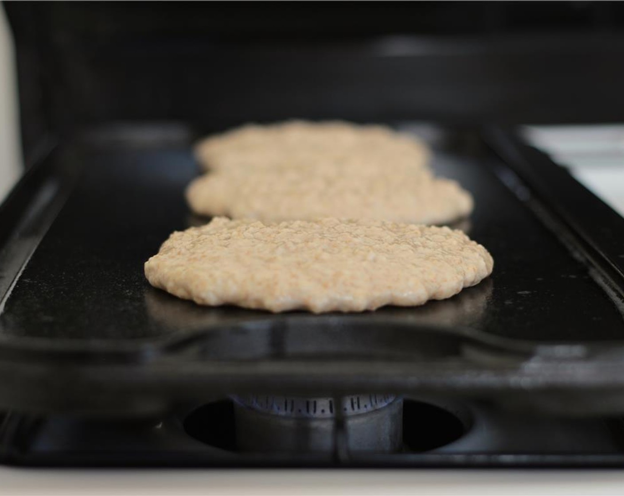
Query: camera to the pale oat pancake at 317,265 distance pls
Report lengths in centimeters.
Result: 53.3 centimeters, roughly.
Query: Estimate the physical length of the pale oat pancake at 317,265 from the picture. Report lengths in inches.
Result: About 5.1 inches, I think.
